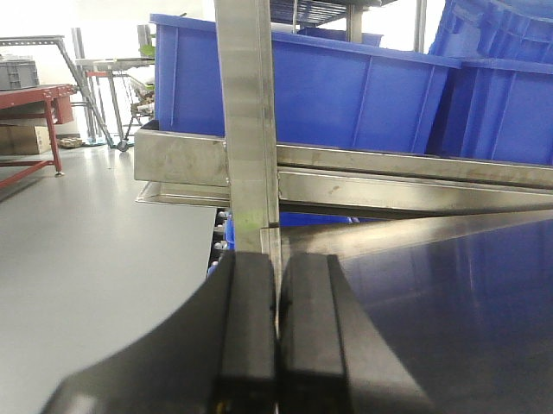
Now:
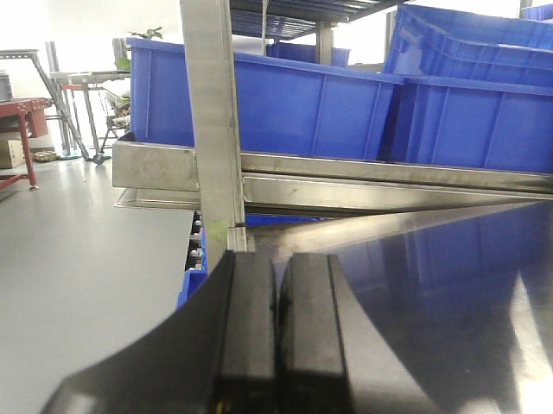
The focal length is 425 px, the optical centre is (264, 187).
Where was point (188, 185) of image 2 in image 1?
[217, 179]
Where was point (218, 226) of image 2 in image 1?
[250, 226]
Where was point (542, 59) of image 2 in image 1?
out of view
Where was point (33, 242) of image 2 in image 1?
[57, 229]
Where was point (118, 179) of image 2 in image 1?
[141, 172]
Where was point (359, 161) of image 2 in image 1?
[409, 155]
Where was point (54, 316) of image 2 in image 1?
[76, 306]
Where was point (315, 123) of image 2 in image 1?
[358, 112]
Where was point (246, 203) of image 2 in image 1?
[281, 201]
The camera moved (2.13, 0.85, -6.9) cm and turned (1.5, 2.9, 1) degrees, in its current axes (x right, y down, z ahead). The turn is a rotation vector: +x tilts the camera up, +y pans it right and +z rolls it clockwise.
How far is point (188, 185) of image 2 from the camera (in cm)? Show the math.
Match in image 1: (217, 179)
Lens distortion: small
Without the rotation = (217, 179) rotated by (-1.5, -2.9, -1) degrees = (195, 191)
Disparity in x = 195 − 188 = 7 px, too small to triangulate
Depth ≈ 63.8 cm
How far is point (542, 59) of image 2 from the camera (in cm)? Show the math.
Match in image 1: out of view, so can't triangulate
Depth ≈ 69.3 cm
